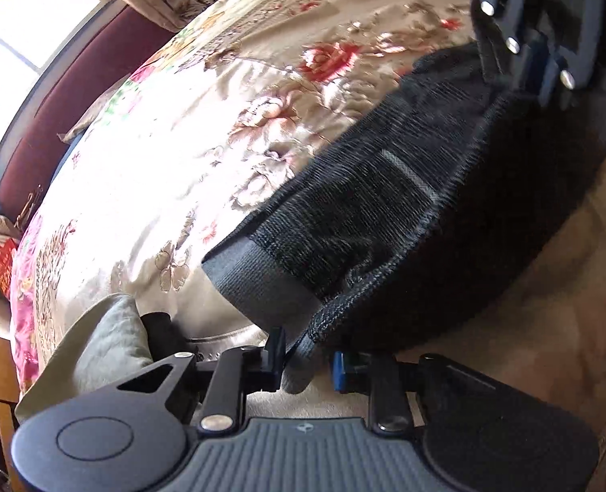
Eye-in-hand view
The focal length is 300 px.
Is the gap between the camera and the spot at pixel (161,397) smaller than 30 millimetres?
(a) Yes
(b) No
Answer: b
What's the distance from my viewpoint to the spot at pixel (469,349)?
(a) 153 millimetres
(b) 94 millimetres
Answer: a
Distance of the spot at pixel (209,205) from the lens?
(a) 304 millimetres
(b) 668 millimetres
Answer: a
what is distance of the spot at pixel (514,365) to the camera
(a) 92 millimetres
(b) 135 millimetres
(c) 63 millimetres
(d) 43 millimetres
Answer: b
